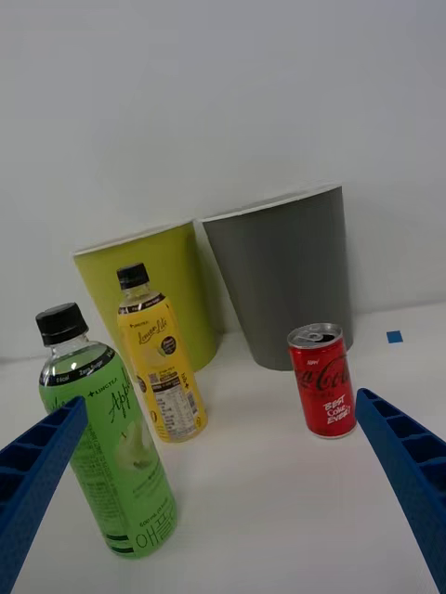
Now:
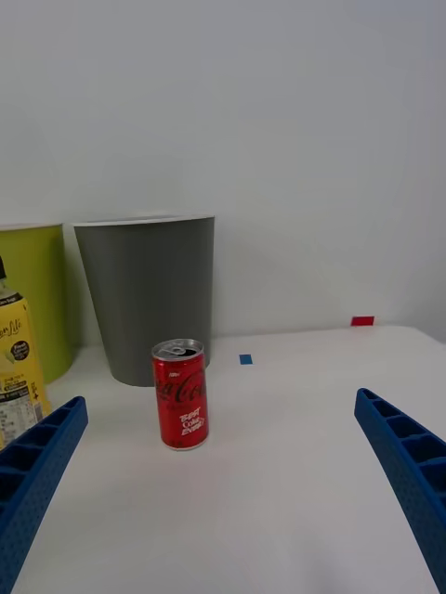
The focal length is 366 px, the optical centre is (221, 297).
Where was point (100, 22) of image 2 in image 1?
[201, 14]
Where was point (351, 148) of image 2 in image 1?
out of view
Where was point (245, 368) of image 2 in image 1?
[395, 348]
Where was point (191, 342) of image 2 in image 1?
[328, 325]
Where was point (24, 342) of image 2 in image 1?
[171, 338]
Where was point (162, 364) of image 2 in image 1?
[299, 352]
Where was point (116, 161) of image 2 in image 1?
[234, 149]
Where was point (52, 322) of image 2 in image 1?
[195, 314]
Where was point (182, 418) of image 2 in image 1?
[326, 406]
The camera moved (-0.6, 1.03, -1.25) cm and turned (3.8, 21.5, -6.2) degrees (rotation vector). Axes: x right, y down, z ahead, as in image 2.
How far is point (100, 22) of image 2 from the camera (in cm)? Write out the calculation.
Match in image 1: (201, 14)
Lens distortion: too large to triangulate
Depth ≈ 53.2 cm
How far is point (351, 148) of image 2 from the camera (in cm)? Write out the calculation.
Match in image 1: out of view, so can't triangulate
Depth ≈ 61.5 cm
